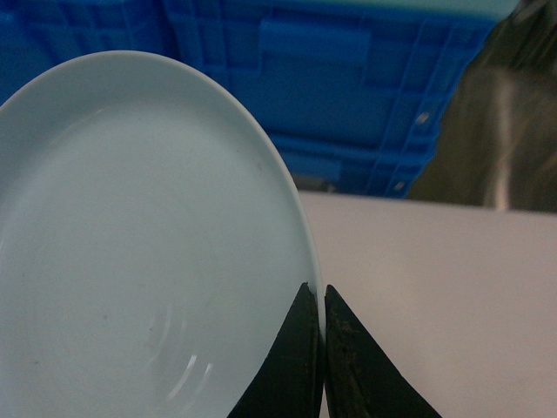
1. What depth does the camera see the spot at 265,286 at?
~11.1 centimeters.
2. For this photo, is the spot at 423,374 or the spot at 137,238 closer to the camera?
The spot at 137,238.
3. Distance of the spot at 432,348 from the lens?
~33.2 centimeters.
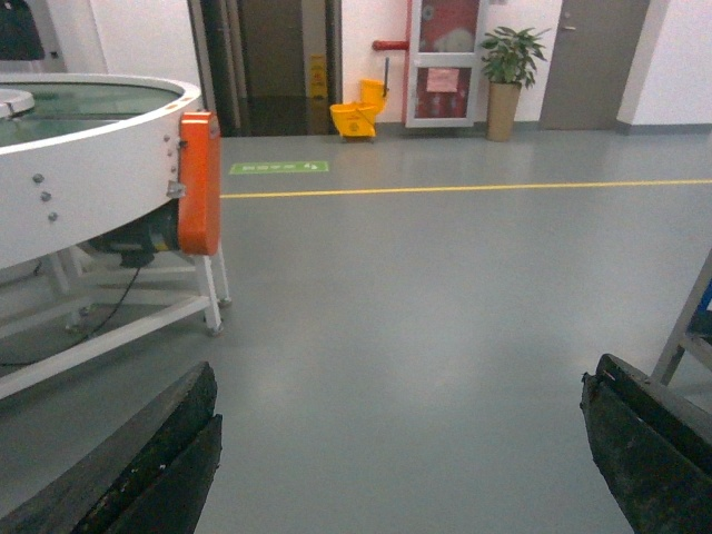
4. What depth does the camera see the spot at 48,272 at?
~159.8 centimeters.
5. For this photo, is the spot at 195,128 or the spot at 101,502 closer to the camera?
The spot at 101,502.
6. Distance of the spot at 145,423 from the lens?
~7.8 centimeters.
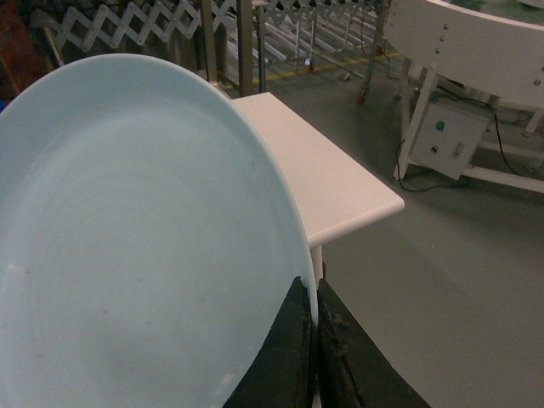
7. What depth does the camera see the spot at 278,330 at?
~7.5 centimeters.
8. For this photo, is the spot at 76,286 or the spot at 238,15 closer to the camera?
The spot at 76,286.
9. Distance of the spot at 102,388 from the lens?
~12.8 centimeters.
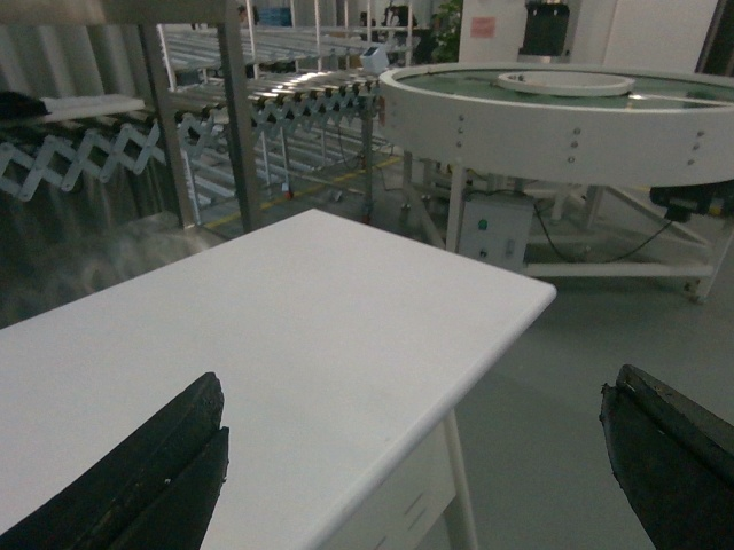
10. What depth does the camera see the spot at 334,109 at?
~226.2 centimeters.
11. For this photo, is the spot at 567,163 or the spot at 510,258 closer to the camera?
The spot at 567,163.
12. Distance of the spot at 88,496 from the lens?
~6.6 centimeters.
